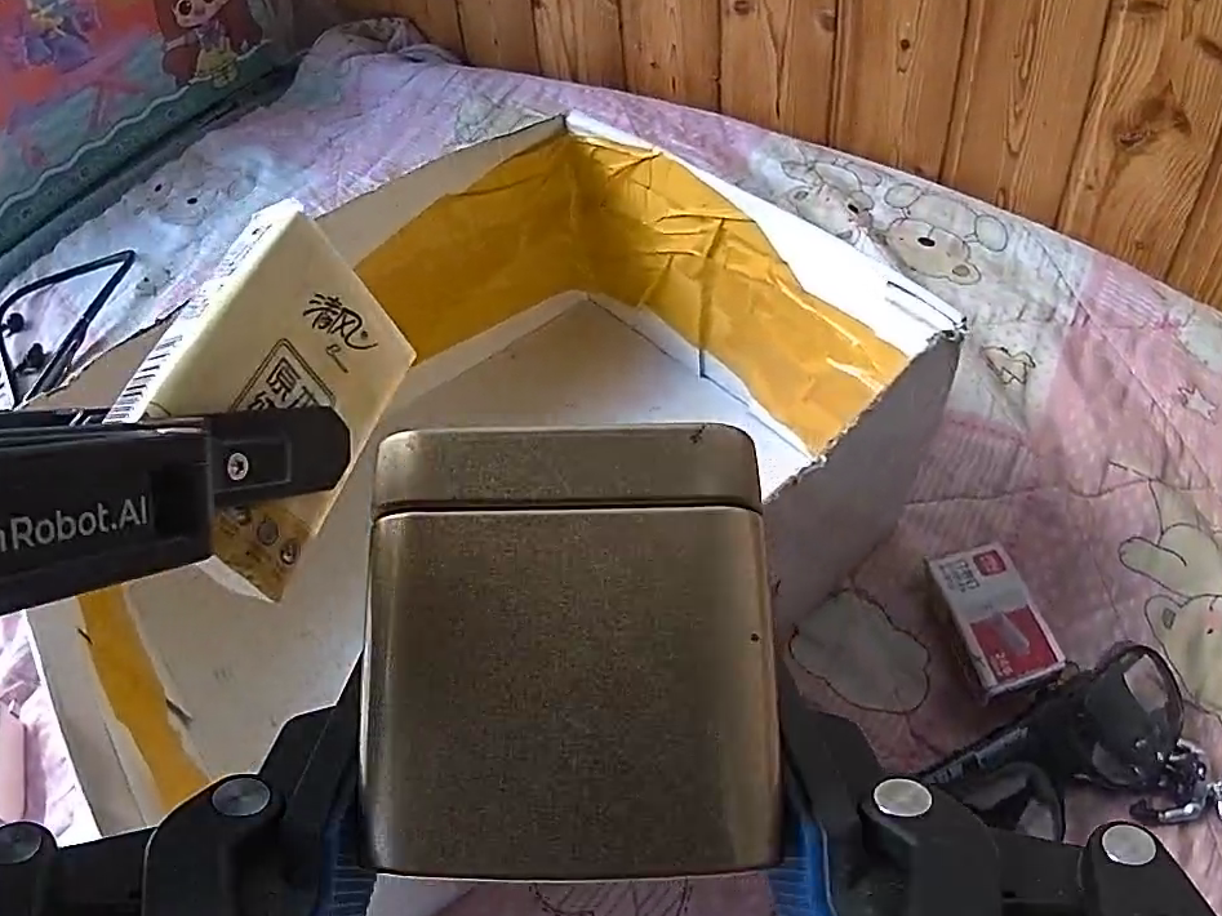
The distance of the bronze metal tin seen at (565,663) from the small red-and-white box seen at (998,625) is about 10 inches.
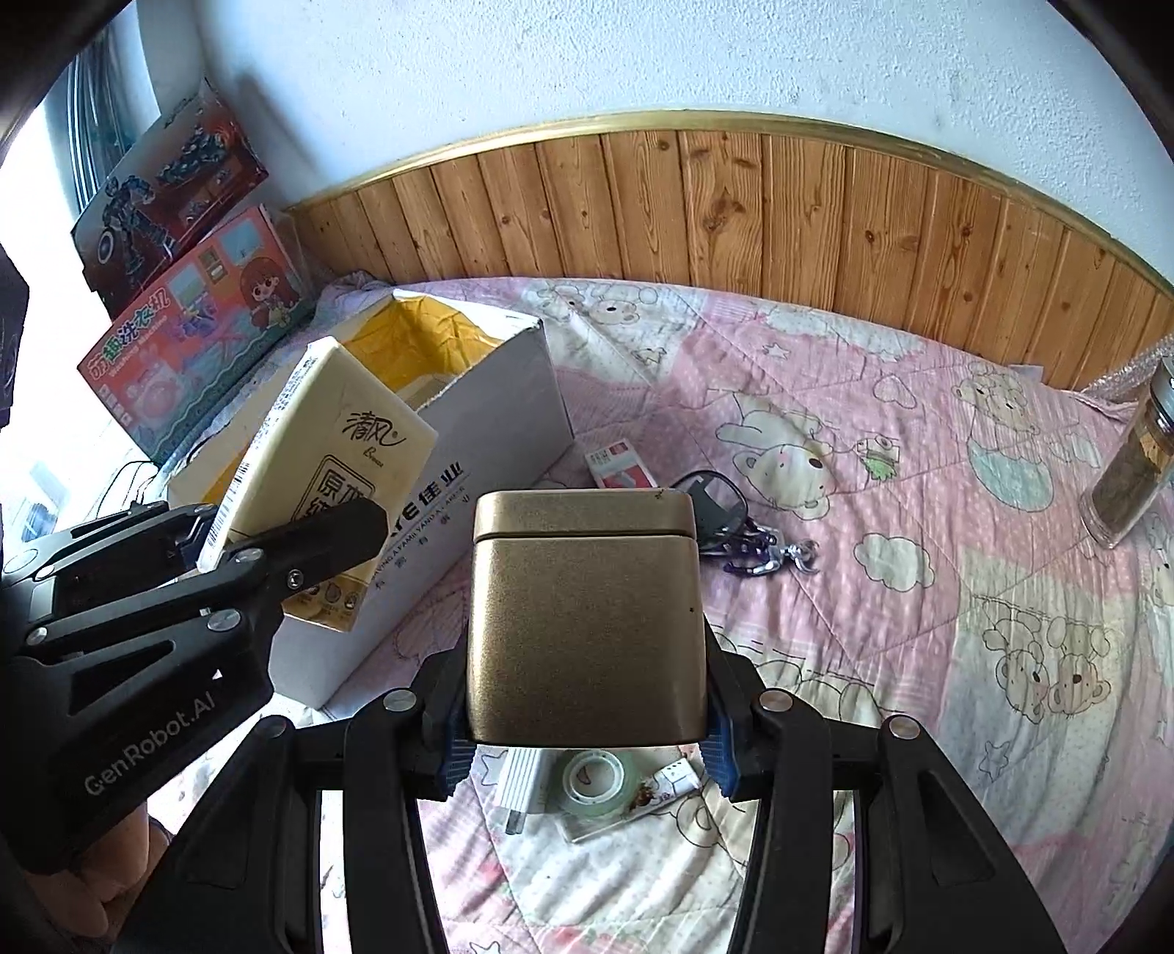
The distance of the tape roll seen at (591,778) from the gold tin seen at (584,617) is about 8 inches.
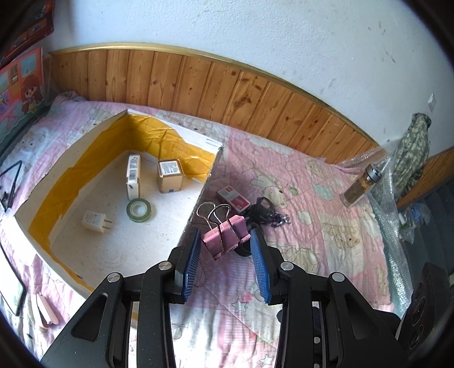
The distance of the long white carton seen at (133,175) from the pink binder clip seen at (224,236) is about 9 inches.
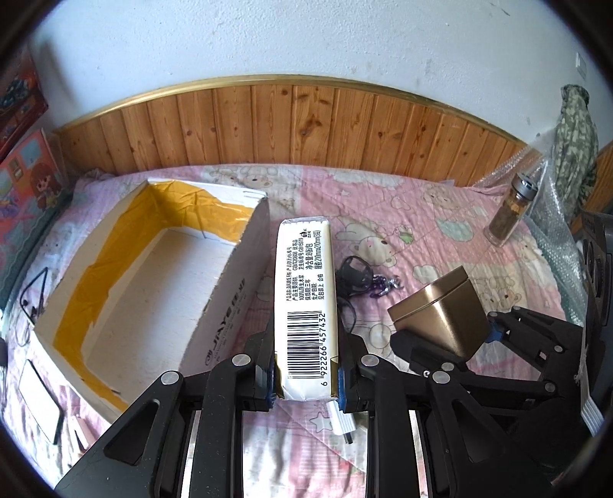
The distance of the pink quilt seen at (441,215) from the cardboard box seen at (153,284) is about 24 inches.
